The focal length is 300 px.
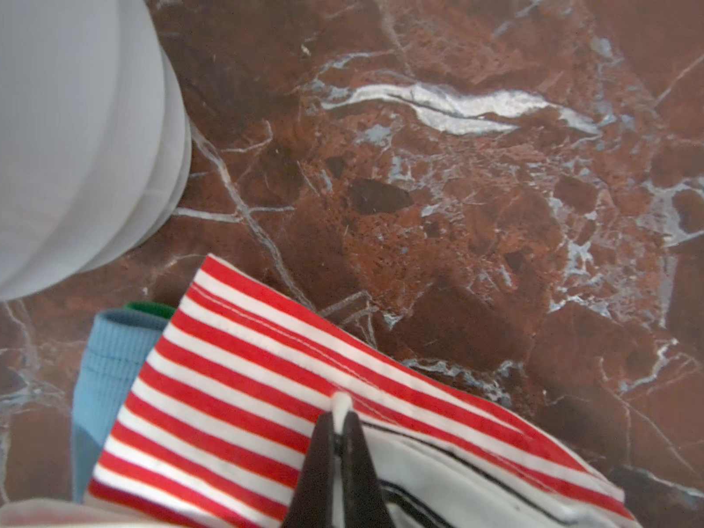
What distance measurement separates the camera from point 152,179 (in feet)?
0.29

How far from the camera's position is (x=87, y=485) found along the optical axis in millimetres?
92

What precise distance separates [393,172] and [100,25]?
0.10m

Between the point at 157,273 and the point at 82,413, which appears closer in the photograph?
the point at 82,413

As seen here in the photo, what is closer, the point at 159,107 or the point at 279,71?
the point at 159,107

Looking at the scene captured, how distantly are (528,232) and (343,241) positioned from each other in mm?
83

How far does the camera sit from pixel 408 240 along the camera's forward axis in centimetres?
13.4

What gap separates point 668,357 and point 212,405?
19.7cm

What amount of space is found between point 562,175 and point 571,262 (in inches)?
1.46

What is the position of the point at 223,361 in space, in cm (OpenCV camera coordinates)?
(-4.1, 2.9, 9.3)

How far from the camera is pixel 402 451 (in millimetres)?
102

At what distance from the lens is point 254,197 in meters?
0.13

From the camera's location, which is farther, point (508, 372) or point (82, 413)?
point (508, 372)

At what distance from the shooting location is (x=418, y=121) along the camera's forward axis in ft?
0.43

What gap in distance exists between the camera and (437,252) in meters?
0.14

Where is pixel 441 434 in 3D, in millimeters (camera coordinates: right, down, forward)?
(32, 58, 110)

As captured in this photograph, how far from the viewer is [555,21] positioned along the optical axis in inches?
5.35
